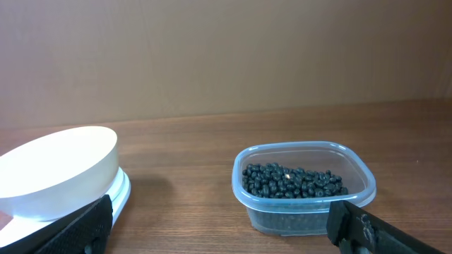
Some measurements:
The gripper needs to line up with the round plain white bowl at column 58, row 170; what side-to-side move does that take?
Left by 0.269 m.

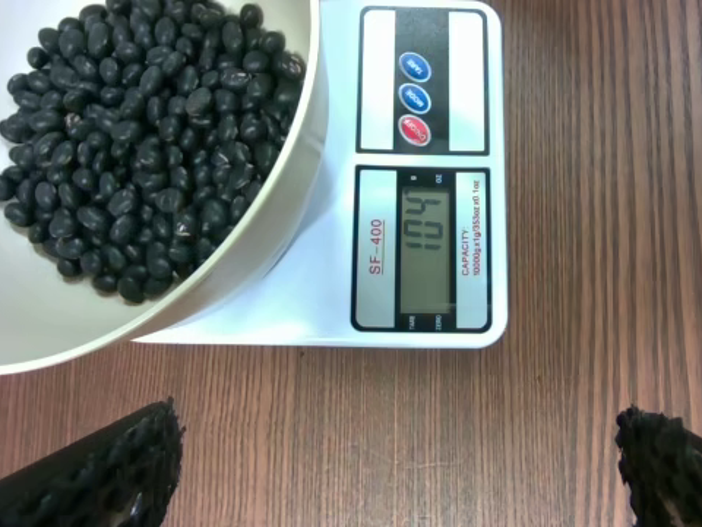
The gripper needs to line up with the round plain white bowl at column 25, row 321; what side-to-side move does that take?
Left by 0.128 m.

